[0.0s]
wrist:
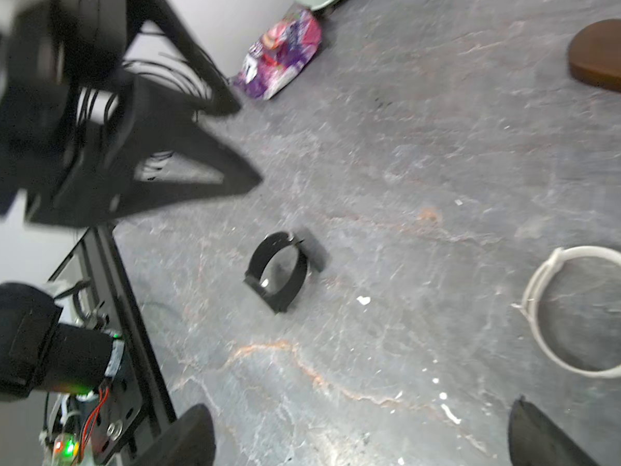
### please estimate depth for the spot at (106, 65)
Approximately 5.1 inches

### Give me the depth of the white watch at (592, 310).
Approximately 7.1 inches

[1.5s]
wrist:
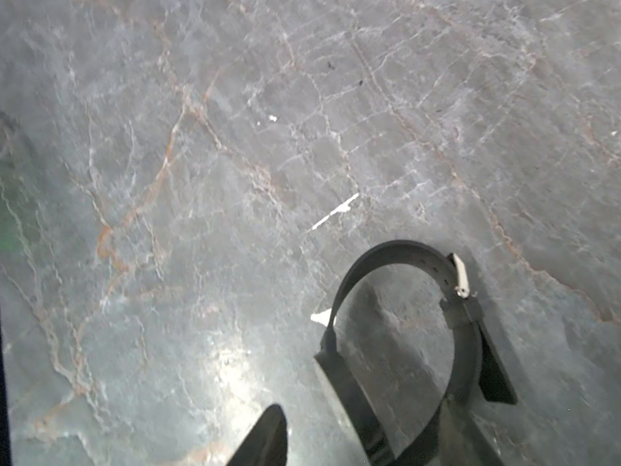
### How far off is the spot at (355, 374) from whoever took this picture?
Approximately 5.5 inches

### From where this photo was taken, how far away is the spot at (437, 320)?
Approximately 5.4 inches

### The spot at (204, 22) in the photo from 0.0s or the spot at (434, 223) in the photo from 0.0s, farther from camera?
The spot at (204, 22) in the photo from 0.0s

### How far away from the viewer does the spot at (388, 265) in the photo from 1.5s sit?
Approximately 5.8 inches

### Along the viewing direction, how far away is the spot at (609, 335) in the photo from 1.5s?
Approximately 4.7 inches

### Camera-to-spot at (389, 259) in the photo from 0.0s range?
Approximately 11.0 inches

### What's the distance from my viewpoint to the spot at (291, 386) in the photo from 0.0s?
Approximately 11.3 inches

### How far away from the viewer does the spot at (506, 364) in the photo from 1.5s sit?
Approximately 4.9 inches

